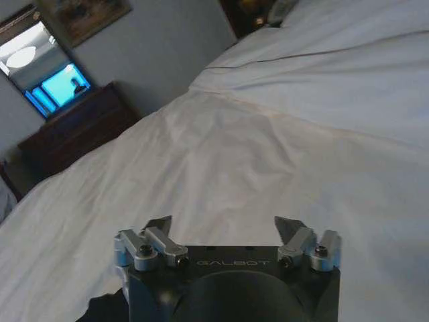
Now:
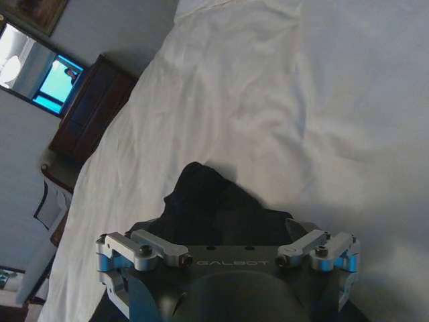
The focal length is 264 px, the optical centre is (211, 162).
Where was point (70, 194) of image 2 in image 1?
[15, 200]
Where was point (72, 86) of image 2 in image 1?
[74, 95]
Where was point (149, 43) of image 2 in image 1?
[162, 88]
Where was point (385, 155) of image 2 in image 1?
out of view
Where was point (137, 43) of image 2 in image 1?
[151, 85]
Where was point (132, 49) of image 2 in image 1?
[143, 88]
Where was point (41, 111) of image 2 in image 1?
[28, 107]
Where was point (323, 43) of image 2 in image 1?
[309, 221]
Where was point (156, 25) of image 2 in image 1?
[174, 77]
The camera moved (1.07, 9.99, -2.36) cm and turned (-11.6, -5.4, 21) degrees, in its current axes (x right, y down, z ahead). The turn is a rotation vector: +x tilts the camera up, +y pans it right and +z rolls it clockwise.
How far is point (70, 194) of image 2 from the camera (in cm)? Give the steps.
Match in image 1: (15, 200)
Lens distortion: small
With the camera's turn undone = (15, 200) rotated by (11.6, 5.4, -21) degrees = (71, 204)
Shift in y = 204 − 194 = 10 px
Pixels from centre = 204 − 162 = 42 px
Depth = (focal length × move down − pixels from centre × move ahead) ÷ shift = (264 × 9.99 − 42 × (-2.36)) ÷ 10 = (2637.36 − (-99.12)) ÷ 10 = 2736.48 ÷ 10 = 273.6 cm
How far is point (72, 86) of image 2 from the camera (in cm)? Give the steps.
Match in image 1: (74, 95)
Lens distortion: small
With the camera's turn undone = (74, 95) rotated by (11.6, 5.4, -21) degrees = (73, 92)
Shift in y = 92 − 86 = 6 px, too small to triangulate
Depth by eye ≈ 295.0 cm
